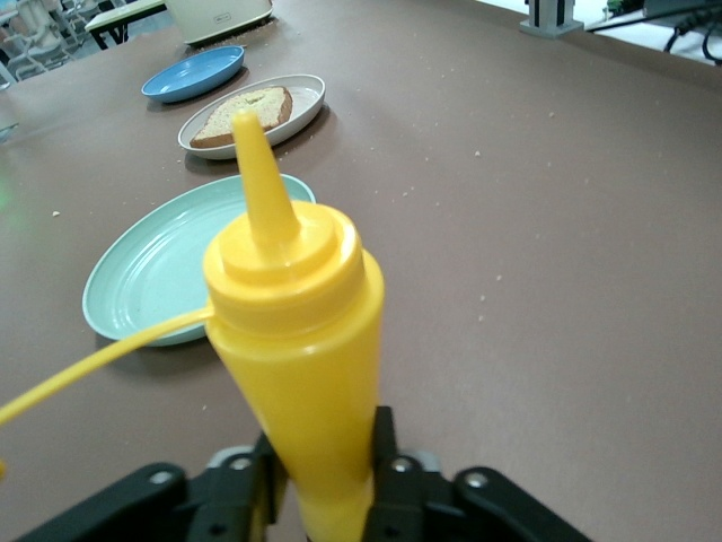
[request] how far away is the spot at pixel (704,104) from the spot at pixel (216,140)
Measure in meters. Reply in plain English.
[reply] Around 0.484 meters.
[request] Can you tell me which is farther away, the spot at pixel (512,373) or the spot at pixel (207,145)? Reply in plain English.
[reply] The spot at pixel (207,145) is more distant.
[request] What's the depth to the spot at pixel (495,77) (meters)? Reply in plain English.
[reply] The depth is 0.497 meters.
